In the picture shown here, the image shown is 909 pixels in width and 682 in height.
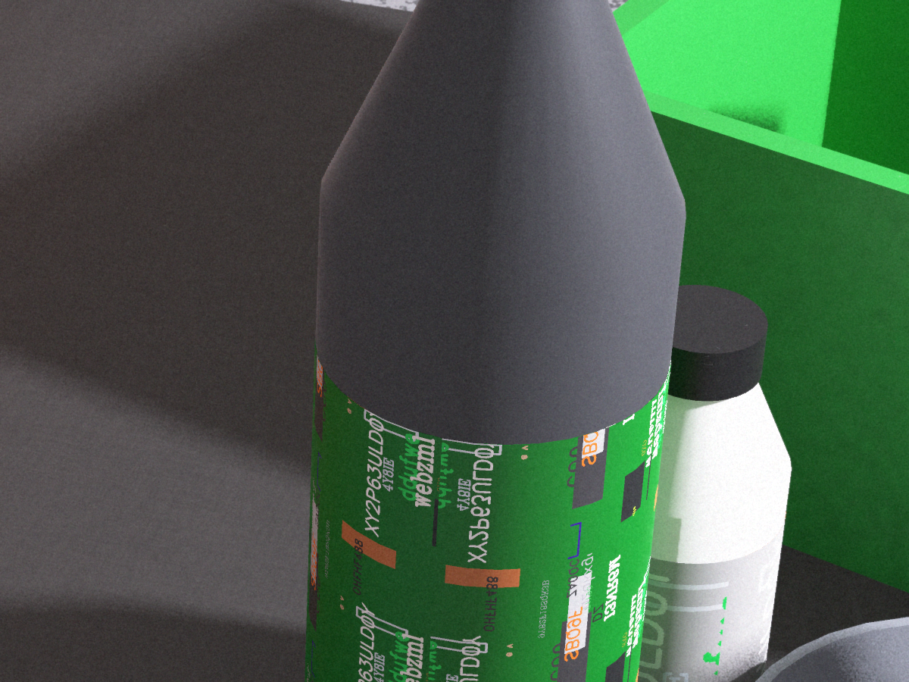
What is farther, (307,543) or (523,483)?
(307,543)

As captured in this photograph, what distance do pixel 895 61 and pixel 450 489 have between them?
1.333 ft

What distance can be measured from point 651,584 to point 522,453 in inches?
4.21

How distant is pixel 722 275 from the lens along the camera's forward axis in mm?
813

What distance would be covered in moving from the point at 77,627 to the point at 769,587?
19.0cm

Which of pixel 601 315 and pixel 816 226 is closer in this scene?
pixel 601 315

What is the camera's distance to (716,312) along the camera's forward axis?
69.9cm

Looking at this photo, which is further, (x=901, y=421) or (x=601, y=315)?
(x=901, y=421)

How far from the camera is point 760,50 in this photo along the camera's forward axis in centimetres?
93.2

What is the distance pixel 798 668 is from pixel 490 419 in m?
0.15

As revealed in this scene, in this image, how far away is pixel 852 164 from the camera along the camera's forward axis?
2.563 ft

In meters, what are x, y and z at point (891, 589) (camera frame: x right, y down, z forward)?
(0.120, 0.068, 0.828)

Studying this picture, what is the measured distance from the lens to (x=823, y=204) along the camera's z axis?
2.575 feet

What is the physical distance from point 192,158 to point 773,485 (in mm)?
360

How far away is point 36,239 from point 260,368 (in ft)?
0.34

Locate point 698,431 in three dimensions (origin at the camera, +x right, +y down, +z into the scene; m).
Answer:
(0.056, 0.021, 0.694)

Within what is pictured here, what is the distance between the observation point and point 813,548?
838 millimetres

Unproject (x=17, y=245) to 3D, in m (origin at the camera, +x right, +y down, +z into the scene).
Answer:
(-0.139, -0.031, 0.959)

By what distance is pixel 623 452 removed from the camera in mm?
626

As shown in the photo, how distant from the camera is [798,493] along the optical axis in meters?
0.83

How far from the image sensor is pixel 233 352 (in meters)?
0.91
